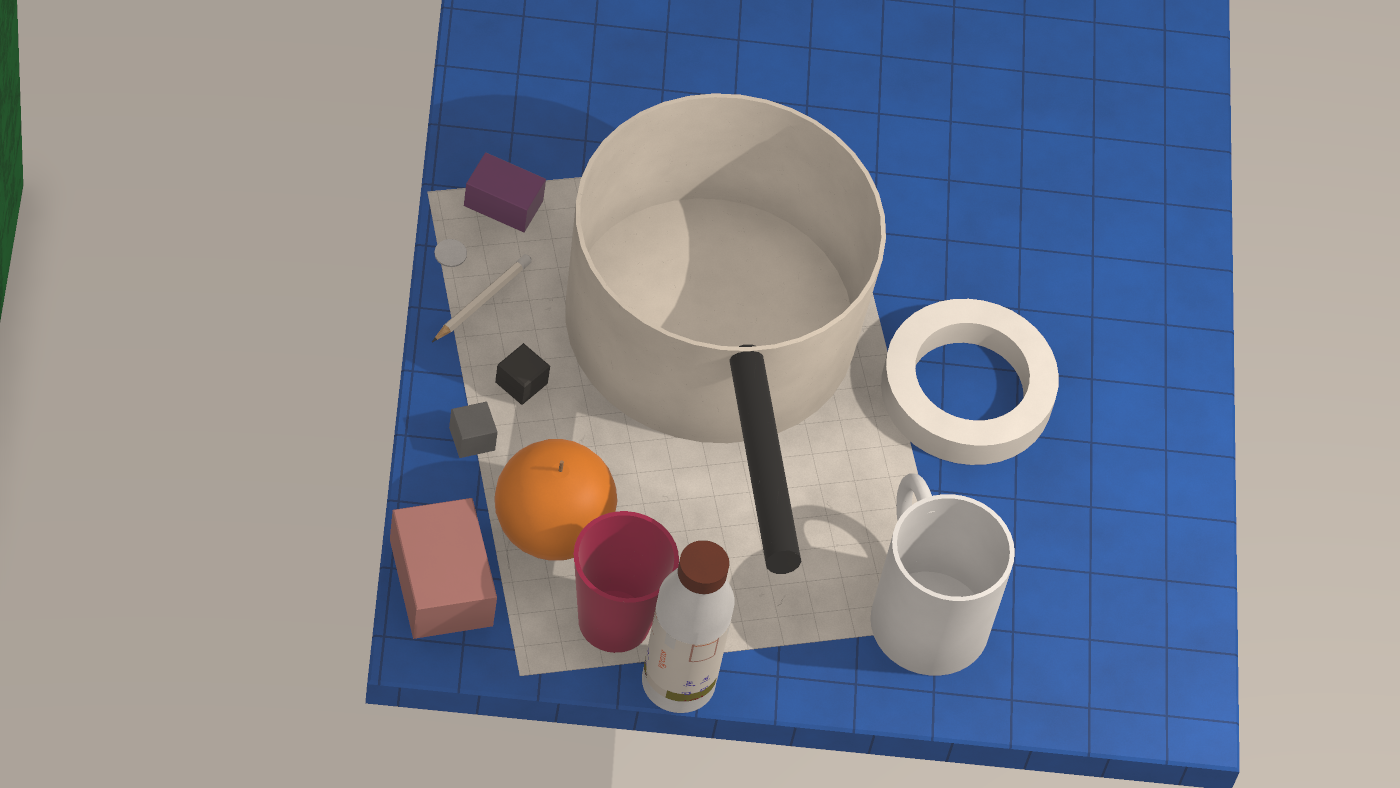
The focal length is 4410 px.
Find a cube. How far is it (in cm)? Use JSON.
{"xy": [522, 374], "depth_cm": 284.9}
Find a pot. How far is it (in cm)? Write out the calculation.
Pixel: (724, 278)
Edge pixels: (568, 282), (851, 358)
Span in pixels = sqrt((851 - 568)^2 + (358 - 282)^2) = 293 px
Real span ≈ 19.0 cm
Depth = focal length * real span / span in pixels = 4410 * 19.0 / 293 = 286.0 cm
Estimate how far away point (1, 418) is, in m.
3.684
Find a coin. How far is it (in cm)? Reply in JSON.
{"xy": [450, 253], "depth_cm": 292.0}
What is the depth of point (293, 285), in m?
3.787
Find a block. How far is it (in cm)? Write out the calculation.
Pixel: (443, 568)
Edge pixels: (428, 504), (458, 631)
Span in pixels = sqrt((458 - 428)^2 + (631 - 504)^2) = 130 px
Real span ≈ 8.2 cm
Depth = focal length * real span / span in pixels = 4410 * 8.2 / 130 = 278.2 cm
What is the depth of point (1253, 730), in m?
3.655
